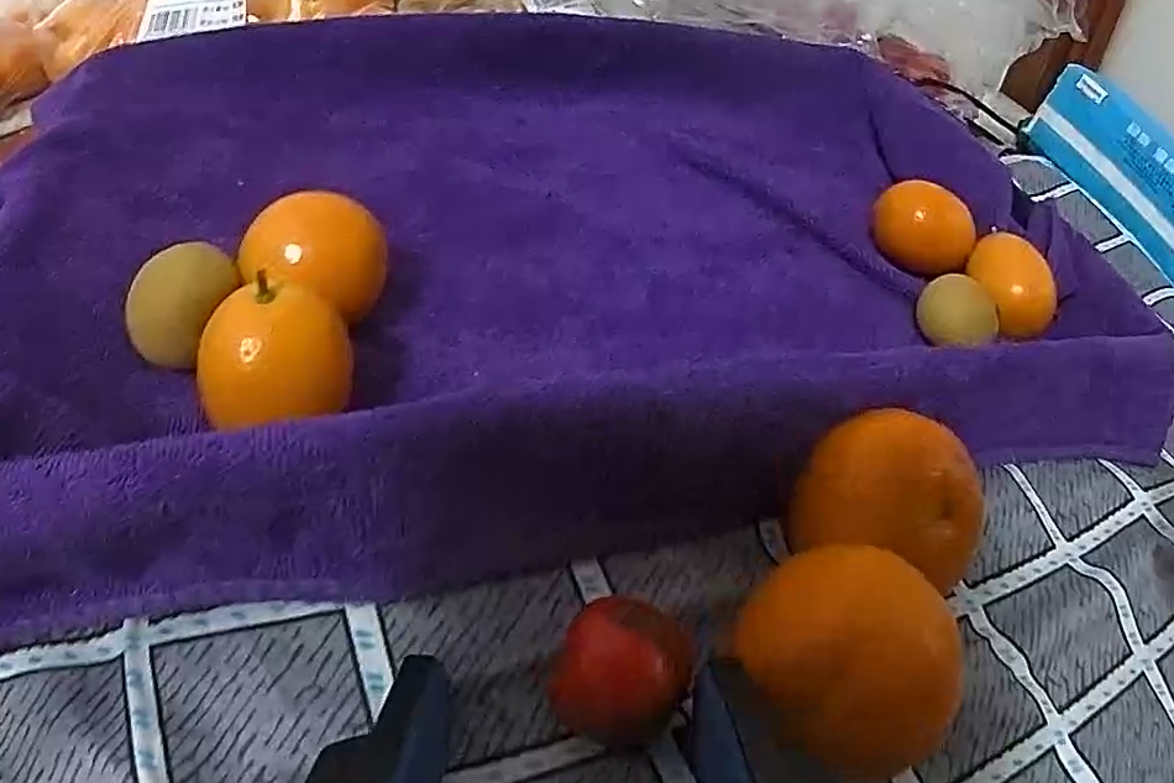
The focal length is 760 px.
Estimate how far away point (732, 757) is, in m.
0.093
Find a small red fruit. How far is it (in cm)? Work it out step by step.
Position in the image: (622, 671)
Endpoints: (589, 737), (654, 606)
Span in the image = √((654 - 589)² + (737 - 606)²) = 146 px
True span ≈ 2.4 cm
Distance from the camera = focal length × true span / span in the image = 760 × 2.4 / 146 = 12.5 cm
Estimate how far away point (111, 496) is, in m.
0.098
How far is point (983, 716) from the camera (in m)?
0.137
